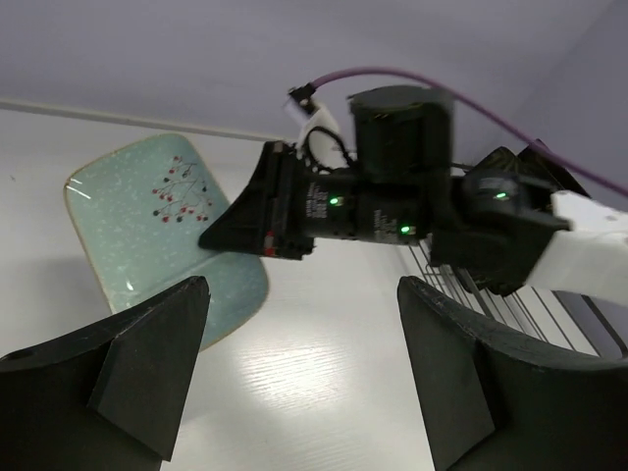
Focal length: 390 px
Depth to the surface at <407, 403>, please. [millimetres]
~486 mm
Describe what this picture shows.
A black robot gripper holds a pale blue-green plate with a branch design over a white surface, with a wire rack off to the right.
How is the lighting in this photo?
The lighting is rather dim, with a soft bright reflection on the white surface.
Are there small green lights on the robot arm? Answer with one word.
Yes
